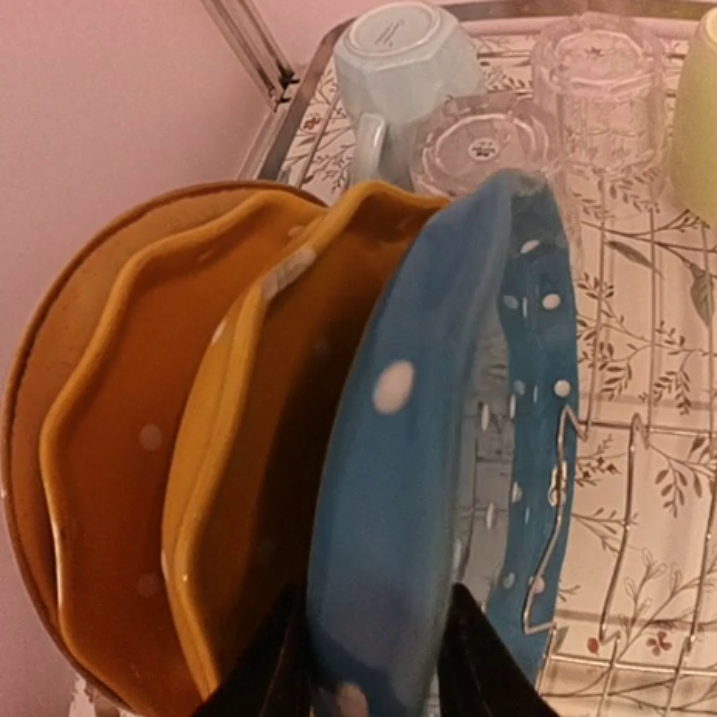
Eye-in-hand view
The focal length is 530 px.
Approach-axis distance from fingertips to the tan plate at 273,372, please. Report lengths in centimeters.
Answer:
The tan plate at 273,372: 2.8cm.
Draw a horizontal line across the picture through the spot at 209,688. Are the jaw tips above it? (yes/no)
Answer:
Yes.
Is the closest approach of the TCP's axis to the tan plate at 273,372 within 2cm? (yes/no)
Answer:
No
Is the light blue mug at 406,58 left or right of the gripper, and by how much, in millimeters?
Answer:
That's 14mm to the right.
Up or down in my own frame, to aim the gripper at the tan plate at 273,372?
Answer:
Go up.
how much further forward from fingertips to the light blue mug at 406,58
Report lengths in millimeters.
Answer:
190mm ahead.
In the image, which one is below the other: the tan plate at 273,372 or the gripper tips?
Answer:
In the image, the gripper tips are below the tan plate at 273,372.
